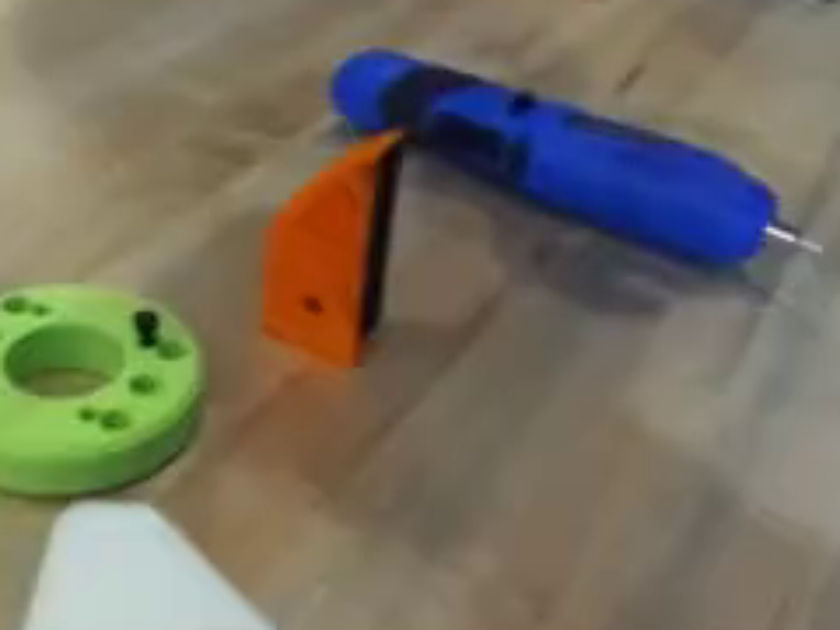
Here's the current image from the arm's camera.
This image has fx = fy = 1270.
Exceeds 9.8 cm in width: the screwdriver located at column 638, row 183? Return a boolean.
false
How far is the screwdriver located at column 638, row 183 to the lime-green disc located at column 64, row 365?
Somewhere around 24.1 cm.
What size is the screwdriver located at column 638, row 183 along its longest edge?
That's around 22.9 cm.
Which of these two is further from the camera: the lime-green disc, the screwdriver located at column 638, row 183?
The screwdriver is deeper.
